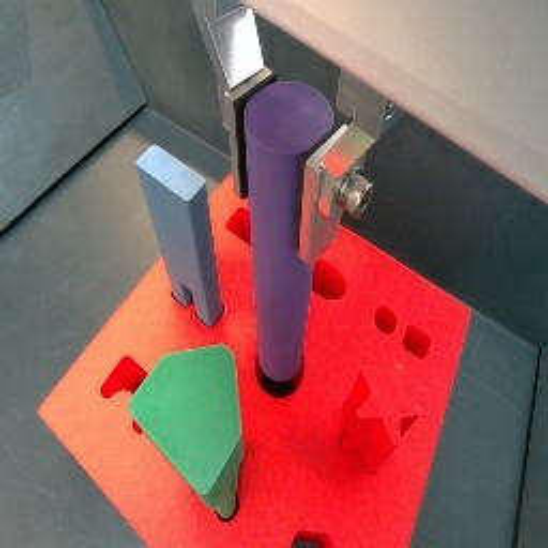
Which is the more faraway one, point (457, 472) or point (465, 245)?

Point (465, 245)

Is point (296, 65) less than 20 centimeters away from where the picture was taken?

No

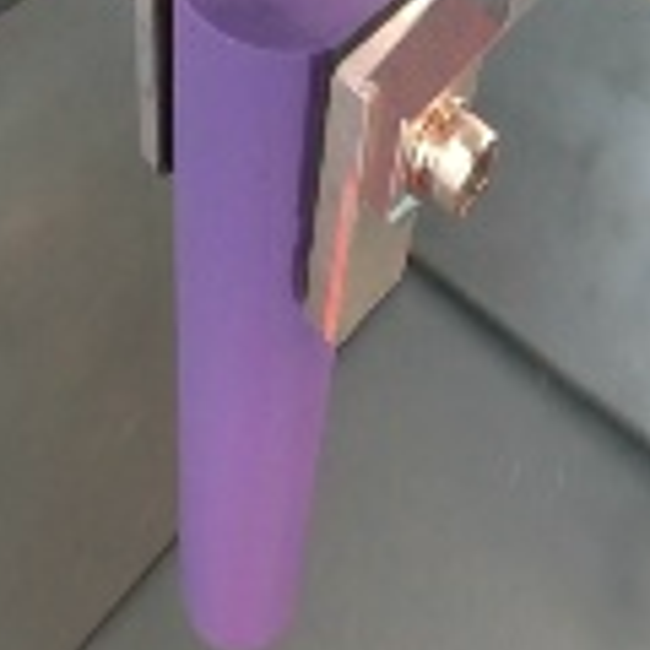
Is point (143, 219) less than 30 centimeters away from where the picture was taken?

No

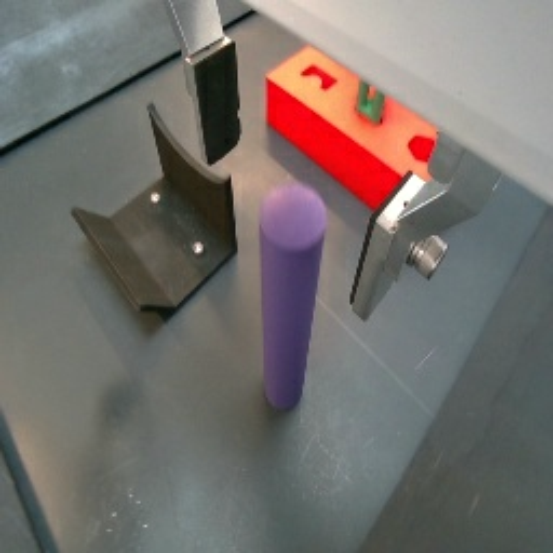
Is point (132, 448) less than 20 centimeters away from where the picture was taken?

No

